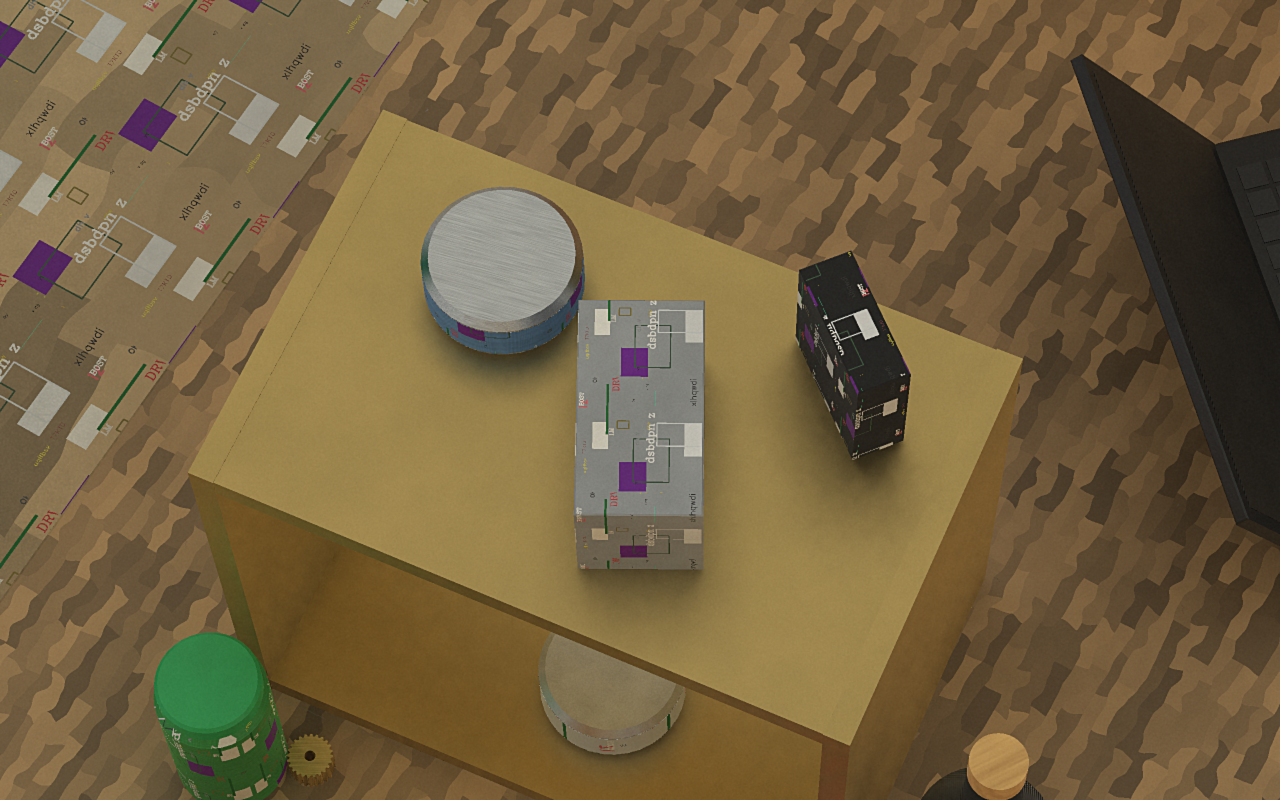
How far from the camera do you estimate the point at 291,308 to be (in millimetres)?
2052

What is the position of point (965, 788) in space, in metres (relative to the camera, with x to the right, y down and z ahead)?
(0.165, 0.197, 1.975)

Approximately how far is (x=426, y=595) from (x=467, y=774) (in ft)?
0.362

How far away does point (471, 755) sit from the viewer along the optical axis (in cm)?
225.2

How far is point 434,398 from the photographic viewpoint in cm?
203.0

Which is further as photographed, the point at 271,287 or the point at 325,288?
the point at 271,287

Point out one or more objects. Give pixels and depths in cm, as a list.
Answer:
- box (852, 355): 194.6 cm
- can (604, 698): 222.9 cm

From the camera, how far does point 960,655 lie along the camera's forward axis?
2.289m

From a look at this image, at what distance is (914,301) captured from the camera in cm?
238.7

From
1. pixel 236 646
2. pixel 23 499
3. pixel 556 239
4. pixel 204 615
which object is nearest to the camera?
pixel 556 239

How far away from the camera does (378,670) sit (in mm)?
2275

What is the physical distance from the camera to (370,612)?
229.1cm

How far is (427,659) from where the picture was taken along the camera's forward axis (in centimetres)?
227.8

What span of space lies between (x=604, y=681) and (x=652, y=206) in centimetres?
33.8

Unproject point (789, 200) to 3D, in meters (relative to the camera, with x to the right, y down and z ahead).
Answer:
(0.093, -0.124, 2.417)

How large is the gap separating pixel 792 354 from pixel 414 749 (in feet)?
1.273

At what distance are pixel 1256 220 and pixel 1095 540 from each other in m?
0.234

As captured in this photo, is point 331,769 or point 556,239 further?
point 331,769
